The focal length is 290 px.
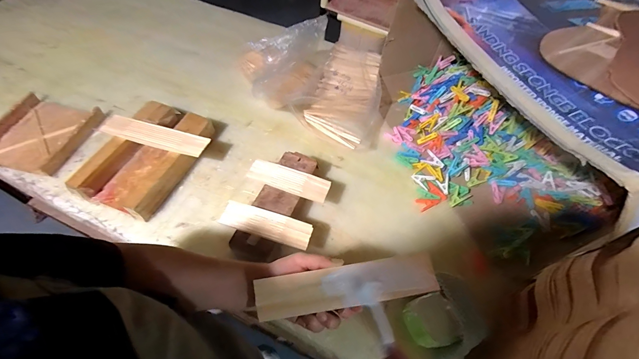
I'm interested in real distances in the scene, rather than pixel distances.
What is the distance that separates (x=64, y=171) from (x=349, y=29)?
978mm

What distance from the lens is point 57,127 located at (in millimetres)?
750

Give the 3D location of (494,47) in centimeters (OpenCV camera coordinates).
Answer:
(31.8, -24.1, 52.2)

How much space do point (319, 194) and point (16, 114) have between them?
0.780 m

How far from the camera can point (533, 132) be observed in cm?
71.6

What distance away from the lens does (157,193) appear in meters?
0.622

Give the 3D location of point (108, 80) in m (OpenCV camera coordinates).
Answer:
(-0.645, -0.303, 0.876)

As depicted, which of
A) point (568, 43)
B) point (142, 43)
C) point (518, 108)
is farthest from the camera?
point (142, 43)

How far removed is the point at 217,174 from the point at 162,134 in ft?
0.498

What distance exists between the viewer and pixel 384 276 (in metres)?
0.387

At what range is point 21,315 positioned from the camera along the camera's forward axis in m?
0.171

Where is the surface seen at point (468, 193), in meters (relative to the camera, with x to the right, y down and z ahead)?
(0.353, 0.034, 0.680)

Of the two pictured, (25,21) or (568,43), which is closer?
(568,43)

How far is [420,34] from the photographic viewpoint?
0.722m

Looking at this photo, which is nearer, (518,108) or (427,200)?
(518,108)

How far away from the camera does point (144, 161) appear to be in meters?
0.684

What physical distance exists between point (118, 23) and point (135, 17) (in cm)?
6.3

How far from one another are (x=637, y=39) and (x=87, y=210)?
3.634 feet

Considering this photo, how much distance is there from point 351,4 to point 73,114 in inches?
38.74

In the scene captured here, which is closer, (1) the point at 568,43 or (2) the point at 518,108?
(2) the point at 518,108

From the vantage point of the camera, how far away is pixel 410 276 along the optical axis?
0.389 meters

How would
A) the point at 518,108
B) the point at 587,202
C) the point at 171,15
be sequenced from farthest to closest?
the point at 171,15
the point at 587,202
the point at 518,108

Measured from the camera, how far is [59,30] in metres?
0.962
